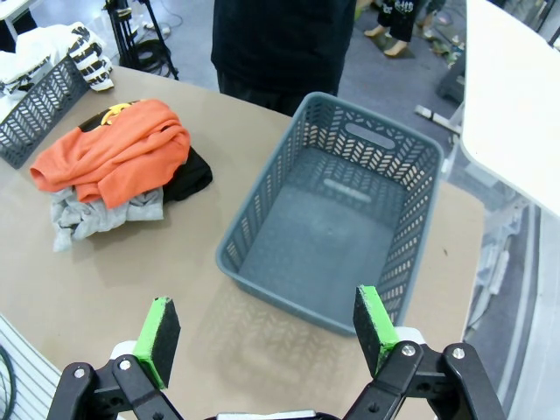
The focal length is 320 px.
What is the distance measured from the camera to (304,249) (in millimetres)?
481

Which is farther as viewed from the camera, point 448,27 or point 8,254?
point 448,27

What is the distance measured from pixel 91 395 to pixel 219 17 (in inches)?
29.42

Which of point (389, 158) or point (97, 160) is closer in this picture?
point (97, 160)

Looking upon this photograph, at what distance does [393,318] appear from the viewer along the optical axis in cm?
34.5

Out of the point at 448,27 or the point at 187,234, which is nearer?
the point at 187,234

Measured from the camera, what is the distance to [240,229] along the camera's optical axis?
38.9 centimetres

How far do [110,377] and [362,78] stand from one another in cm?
214.0

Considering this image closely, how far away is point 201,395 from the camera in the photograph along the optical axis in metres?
0.390

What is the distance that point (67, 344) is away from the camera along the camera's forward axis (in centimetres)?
39.8

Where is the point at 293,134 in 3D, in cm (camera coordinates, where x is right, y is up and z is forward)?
(1.9, 12.2, 44.4)

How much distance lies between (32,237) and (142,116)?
31.1cm

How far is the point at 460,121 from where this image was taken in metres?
1.703

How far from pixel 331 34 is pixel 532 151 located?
0.591 m

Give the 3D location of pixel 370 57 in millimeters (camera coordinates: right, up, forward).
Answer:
(642, 1155, 2006)

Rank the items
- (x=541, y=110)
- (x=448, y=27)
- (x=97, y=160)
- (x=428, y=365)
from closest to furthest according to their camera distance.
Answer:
(x=428, y=365) → (x=97, y=160) → (x=541, y=110) → (x=448, y=27)

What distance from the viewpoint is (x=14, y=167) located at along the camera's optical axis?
1.674ft

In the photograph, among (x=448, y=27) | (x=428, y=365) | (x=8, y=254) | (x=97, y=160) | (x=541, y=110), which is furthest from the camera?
(x=448, y=27)

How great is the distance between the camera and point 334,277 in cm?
46.6

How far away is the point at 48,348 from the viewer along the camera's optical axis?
38.9cm

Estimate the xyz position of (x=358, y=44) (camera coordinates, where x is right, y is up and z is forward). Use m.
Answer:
(0.578, 1.300, 2.069)

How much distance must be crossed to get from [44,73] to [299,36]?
0.567m

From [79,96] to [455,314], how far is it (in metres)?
0.881
